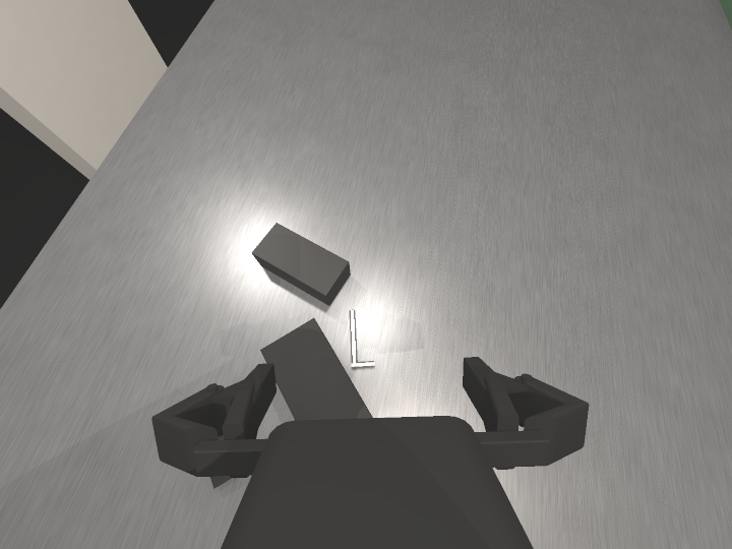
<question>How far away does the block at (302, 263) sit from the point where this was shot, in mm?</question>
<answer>Estimated at 363 mm.</answer>
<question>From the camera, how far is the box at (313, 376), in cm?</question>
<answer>27.4 cm from the camera.</answer>
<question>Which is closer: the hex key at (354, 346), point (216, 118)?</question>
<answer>Should be the hex key at (354, 346).</answer>
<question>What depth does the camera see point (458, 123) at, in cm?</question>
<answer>The camera is 50.8 cm from point (458, 123).</answer>
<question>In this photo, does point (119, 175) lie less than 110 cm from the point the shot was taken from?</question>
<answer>Yes.</answer>
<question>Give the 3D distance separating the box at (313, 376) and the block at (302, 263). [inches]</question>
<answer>The distance is about 5.5 in.</answer>
